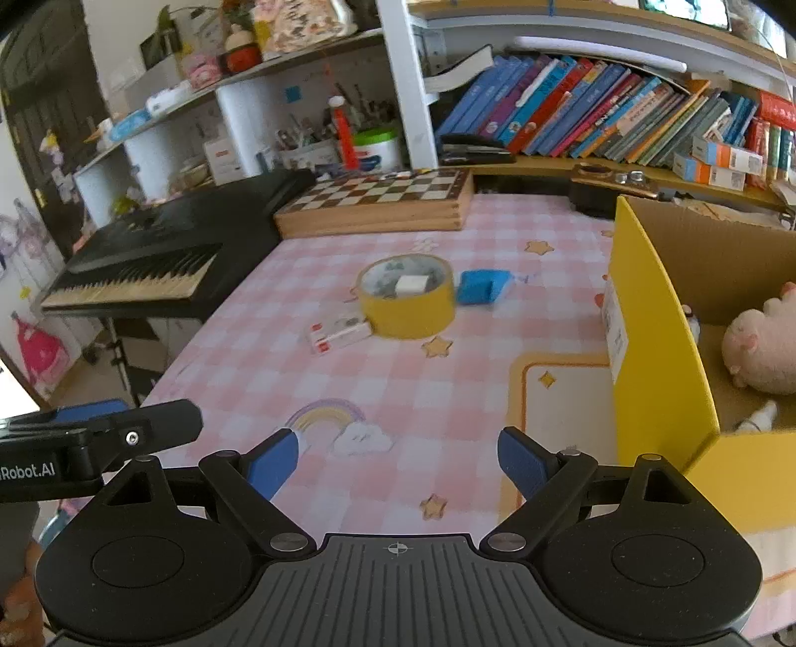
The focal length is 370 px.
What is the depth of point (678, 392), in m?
0.126
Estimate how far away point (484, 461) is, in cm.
22.9
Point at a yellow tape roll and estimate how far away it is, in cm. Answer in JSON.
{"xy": [407, 301], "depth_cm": 30.6}
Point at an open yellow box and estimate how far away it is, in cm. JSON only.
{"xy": [662, 339], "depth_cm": 15.1}
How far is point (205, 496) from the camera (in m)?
0.077
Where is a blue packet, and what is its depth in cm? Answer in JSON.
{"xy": [481, 286], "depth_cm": 33.6}
